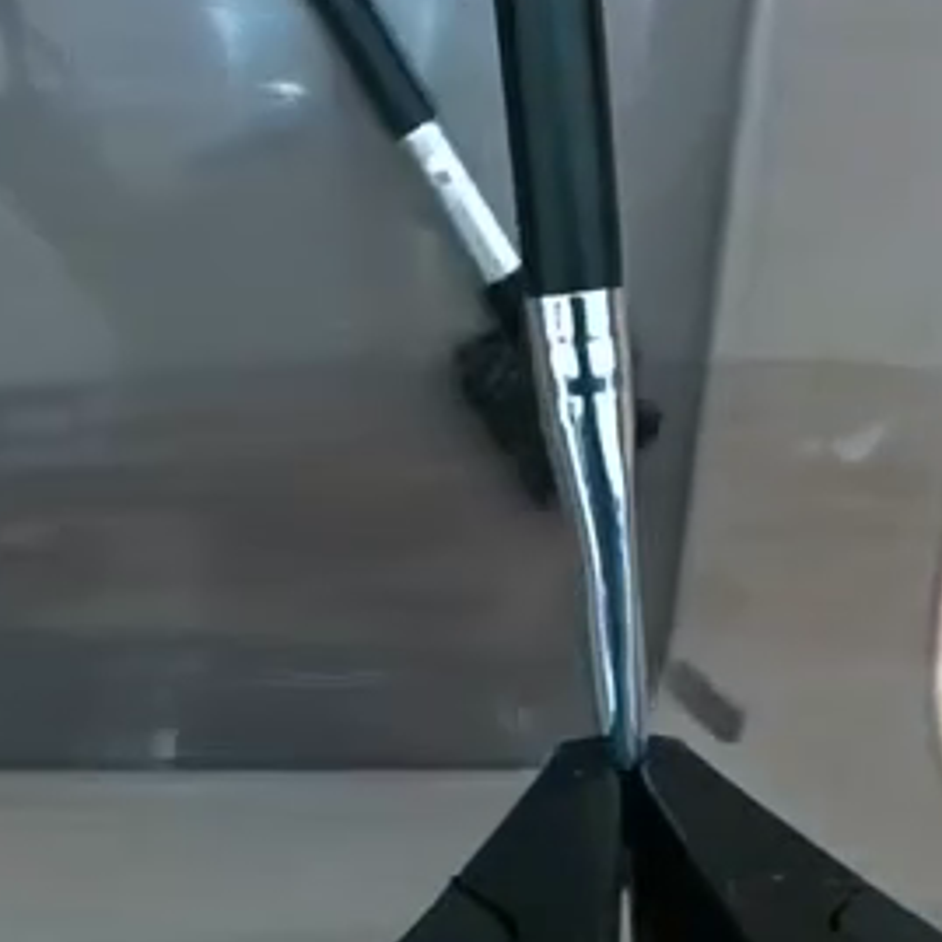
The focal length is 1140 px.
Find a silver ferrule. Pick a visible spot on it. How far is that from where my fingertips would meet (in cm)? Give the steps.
Where the fingertips would meet: pixel (631, 792), depth ≈ 11.0 cm
Silver ferrule: pixel (583, 393), depth ≈ 9.2 cm
Forward = object depth - fingertip depth = 9.2 - 11.0 = -1.8 cm
Right of the fingertips ≈ -0.5 cm
Down from the fingertips ≈ -3.5 cm
Straight-line distance = sqrt(forward^2 + right^2 + down^2) = sqrt((-1.8)^2 + (-0.5)^2 + (-3.5)^2) = 4.0 cm
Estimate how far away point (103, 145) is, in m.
0.139
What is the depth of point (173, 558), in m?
0.156
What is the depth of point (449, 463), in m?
0.160
